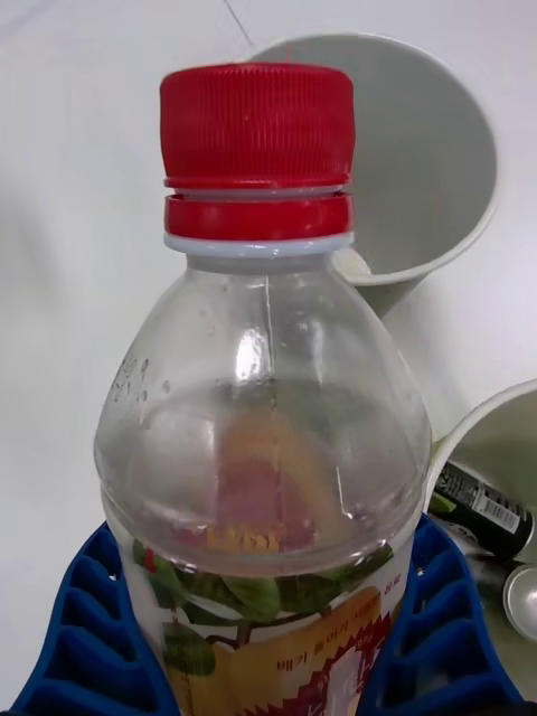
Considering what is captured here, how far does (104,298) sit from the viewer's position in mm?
498

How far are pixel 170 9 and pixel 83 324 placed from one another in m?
0.500

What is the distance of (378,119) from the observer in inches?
14.35

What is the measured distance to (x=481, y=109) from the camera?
0.968ft

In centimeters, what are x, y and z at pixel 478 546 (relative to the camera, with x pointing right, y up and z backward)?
(19.4, -16.8, -39.4)

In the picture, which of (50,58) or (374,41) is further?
(50,58)

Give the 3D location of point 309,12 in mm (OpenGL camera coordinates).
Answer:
(66, 507, -631)

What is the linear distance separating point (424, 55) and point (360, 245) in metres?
0.210

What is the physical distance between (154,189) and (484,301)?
0.417m

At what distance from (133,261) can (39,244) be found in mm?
114

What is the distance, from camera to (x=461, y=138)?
317 mm

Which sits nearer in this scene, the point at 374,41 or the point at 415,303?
the point at 374,41

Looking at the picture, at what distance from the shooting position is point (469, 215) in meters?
0.305

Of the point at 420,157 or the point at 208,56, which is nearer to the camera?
the point at 420,157

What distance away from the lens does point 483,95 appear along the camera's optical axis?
1.934ft

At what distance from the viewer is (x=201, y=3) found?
2.089 ft

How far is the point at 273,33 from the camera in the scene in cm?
61.8
